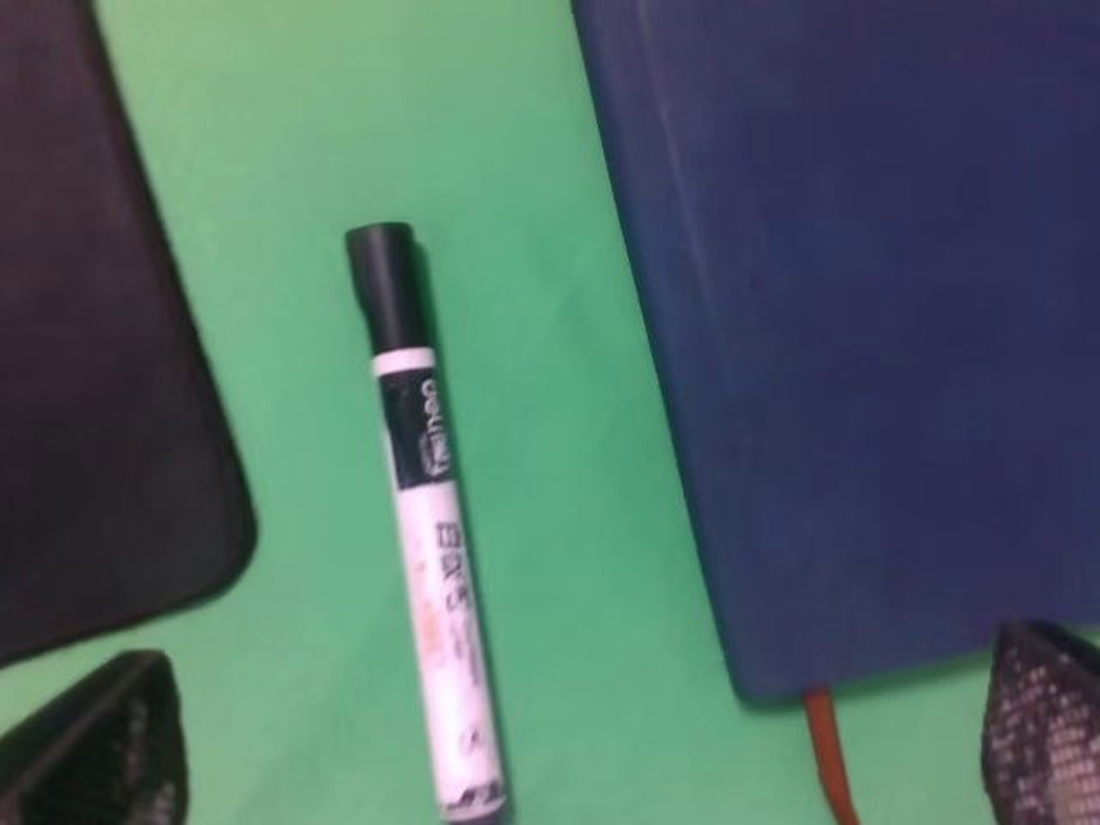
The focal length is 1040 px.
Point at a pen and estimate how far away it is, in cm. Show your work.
Location: (456, 695)
Edge pixels: (400, 528), (459, 518)
Size in the image = √((459 − 400)² + (528 − 518)²) = 60 px
Physical size ≈ 1.4 cm
Distance from the camera = focal length × physical size / size in the image = 1040 × 1.4 / 60 = 24.3 cm
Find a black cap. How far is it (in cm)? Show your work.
Location: (380, 248)
Edge pixels: (377, 223), (397, 349)
Size in the image = √((397 − 377)² + (349 − 223)²) = 128 px
Physical size ≈ 3.1 cm
Distance from the camera = focal length × physical size / size in the image = 1040 × 3.1 / 128 = 25.2 cm
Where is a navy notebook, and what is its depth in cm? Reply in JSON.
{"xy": [856, 181], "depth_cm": 25.6}
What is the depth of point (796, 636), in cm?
24.5
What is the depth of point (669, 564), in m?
0.261
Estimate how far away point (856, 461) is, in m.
0.249
